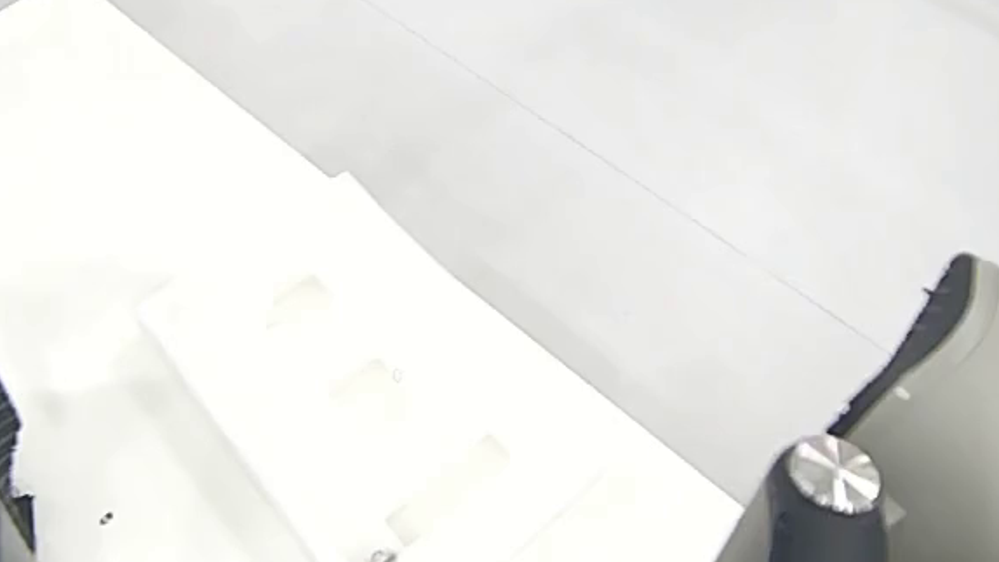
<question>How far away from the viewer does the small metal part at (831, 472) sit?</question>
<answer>3 inches</answer>
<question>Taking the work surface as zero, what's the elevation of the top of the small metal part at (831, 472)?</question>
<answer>20 inches</answer>
